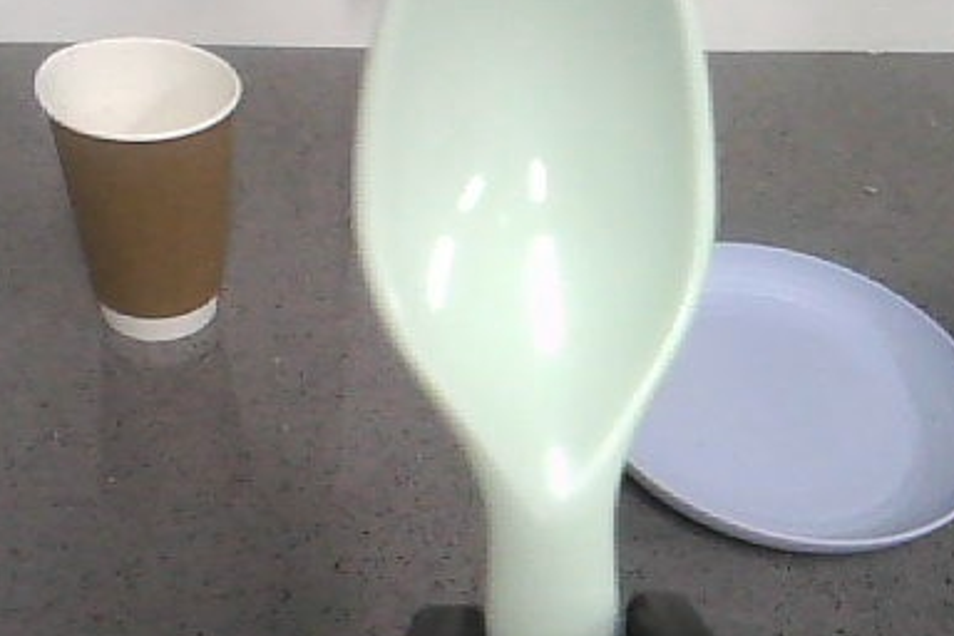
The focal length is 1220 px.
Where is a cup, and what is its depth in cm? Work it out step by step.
Pixel: (140, 110)
Edges: (137, 38), (137, 339)
Size in pixels = 339 - 38 = 301 px
Actual size ~ 14.8 cm
Distance = focal length * actual size / size in pixels = 1220 * 14.8 / 301 = 60.0 cm
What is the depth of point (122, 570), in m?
0.524
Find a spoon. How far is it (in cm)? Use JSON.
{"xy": [532, 167], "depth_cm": 14.1}
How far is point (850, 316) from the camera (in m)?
0.700
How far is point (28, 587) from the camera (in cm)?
51.1
